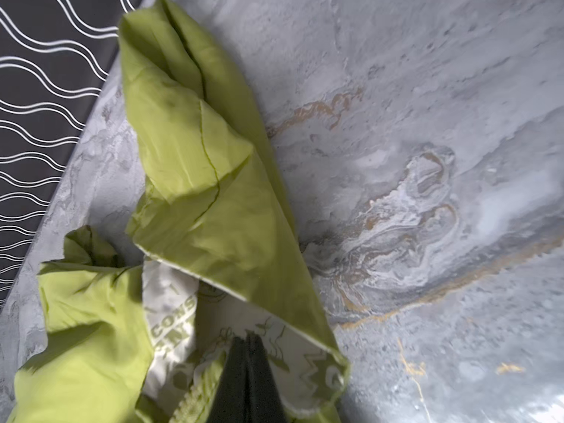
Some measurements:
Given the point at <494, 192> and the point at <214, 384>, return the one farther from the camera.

point at <494, 192>

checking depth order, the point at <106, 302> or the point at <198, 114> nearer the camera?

point at <198, 114>

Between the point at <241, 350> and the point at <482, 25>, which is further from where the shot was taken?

point at <482, 25>

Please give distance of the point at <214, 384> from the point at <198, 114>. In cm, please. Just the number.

13.3

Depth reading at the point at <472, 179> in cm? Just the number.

14.4

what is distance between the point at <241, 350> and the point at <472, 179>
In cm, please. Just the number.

13.9

